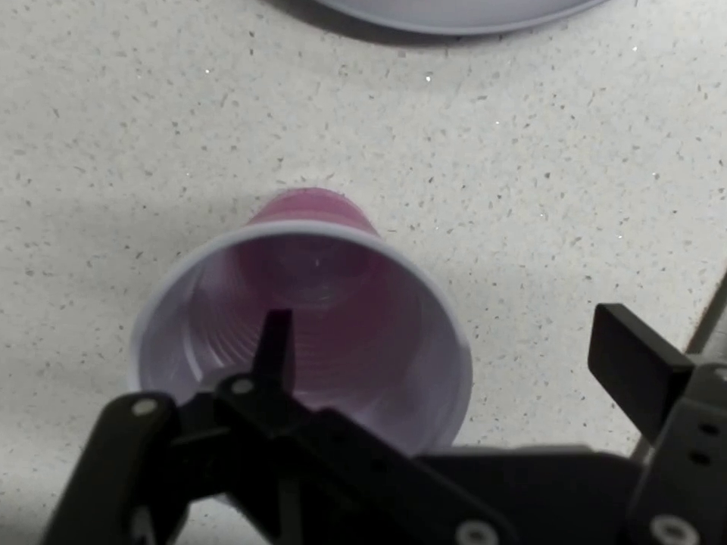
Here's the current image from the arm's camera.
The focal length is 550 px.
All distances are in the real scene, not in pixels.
Straight-line distance, the spot at (319, 448) to the spot at (145, 230): 19.3 cm.
Judging by eye, the spot at (41, 485) is 29.6 cm from the camera.
Looking through the camera, the spot at (319, 448) is about 8.8 cm away.
Measured from the camera, the farther of the spot at (316, 447) and the spot at (138, 162) is the spot at (138, 162).
A straight line from the spot at (7, 362) to the spot at (316, 447) would be 24.9 cm long.
The distance between the camera and the spot at (547, 113) comes out to 24.3 cm.
From where the picture was taken, the spot at (145, 230) is about 25.0 cm away.
The straight-line distance between the spot at (138, 162) and the spot at (41, 485) is 19.1 cm.
